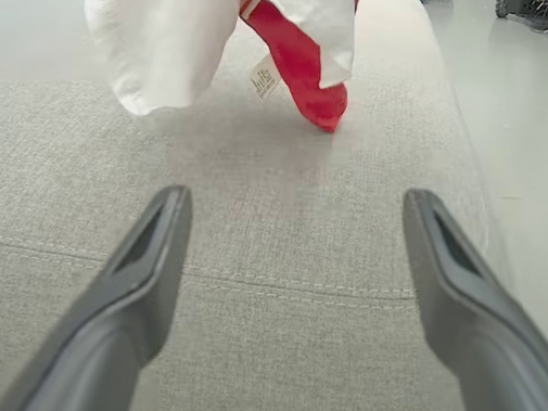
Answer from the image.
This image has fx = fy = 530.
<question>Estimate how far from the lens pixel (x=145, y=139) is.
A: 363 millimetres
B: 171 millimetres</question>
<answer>A</answer>
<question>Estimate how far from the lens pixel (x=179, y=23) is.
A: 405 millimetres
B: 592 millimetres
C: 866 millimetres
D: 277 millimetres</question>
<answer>D</answer>
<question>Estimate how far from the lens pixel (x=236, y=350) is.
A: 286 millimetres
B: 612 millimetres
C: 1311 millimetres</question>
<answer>A</answer>
